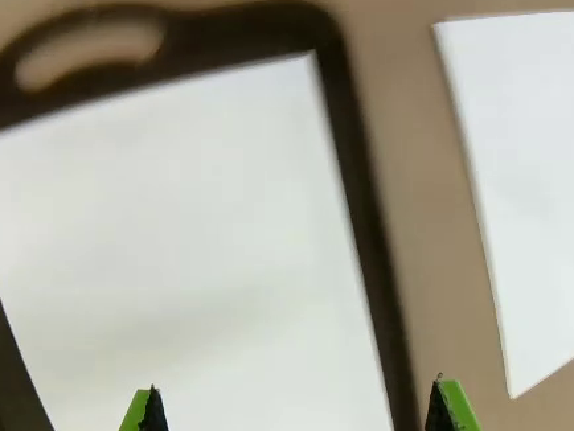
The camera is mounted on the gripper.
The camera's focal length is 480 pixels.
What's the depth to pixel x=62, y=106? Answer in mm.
240mm
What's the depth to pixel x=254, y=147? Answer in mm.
274mm
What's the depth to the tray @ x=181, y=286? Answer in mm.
266mm
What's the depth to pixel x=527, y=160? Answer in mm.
343mm
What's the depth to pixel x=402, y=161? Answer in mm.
310mm
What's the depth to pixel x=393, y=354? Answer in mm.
298mm
